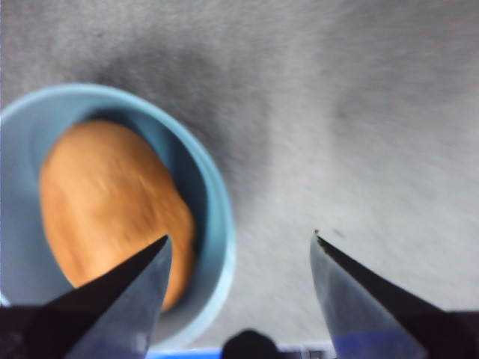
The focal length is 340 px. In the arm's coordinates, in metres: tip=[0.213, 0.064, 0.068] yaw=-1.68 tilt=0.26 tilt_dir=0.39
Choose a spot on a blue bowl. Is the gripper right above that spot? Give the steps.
Blue bowl: at (34, 121)
Spot straight below the gripper: (258, 207)
Gap right in the image ~ -0.097 m
Gap up in the image ~ 0.048 m
Image right, in the arm's axes = (cos(yaw), sin(yaw)) = (cos(-1.68), sin(-1.68)) = (-0.109, -0.994)
Image up, in the arm's axes = (-sin(yaw), cos(yaw)) = (0.994, -0.109)
Move = gap right * image right + gap up * image up = -0.097 * (-0.109, -0.994) + 0.048 * (0.994, -0.109) = (0.058, 0.091) m
Target = tip + move = (0.213, 0.064) + (0.058, 0.091) = (0.271, 0.155) m
Distance to move = sqrt(0.058**2 + 0.091**2) = 0.108 m
Lined up (within 0.02 m)? 0.108 >= 0.02, so no
